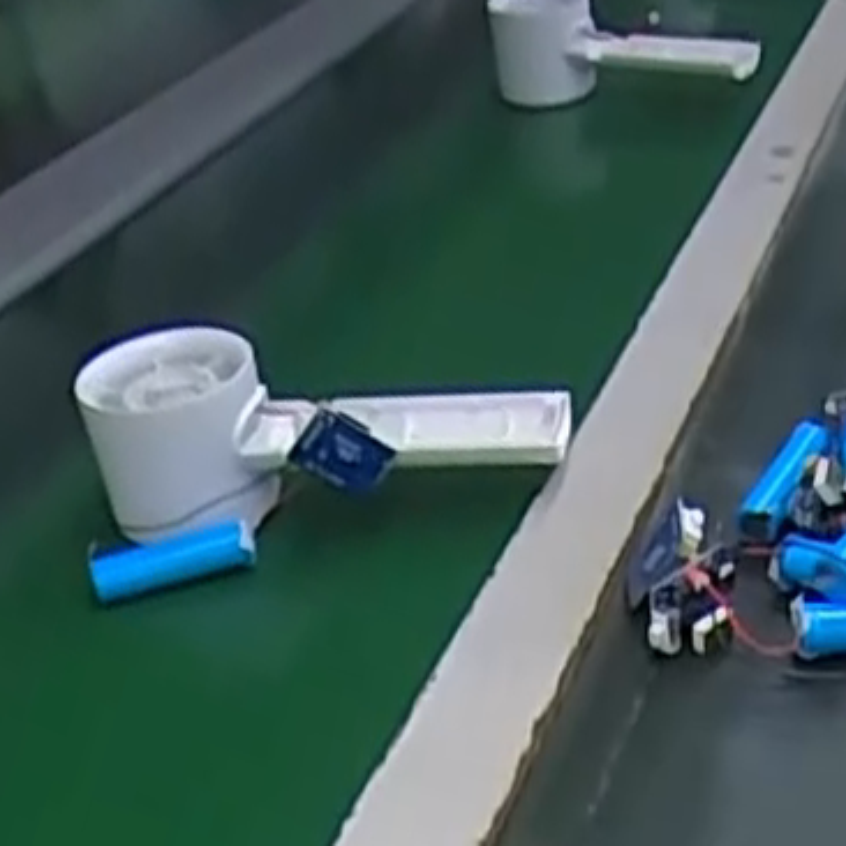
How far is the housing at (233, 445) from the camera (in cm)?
50.2
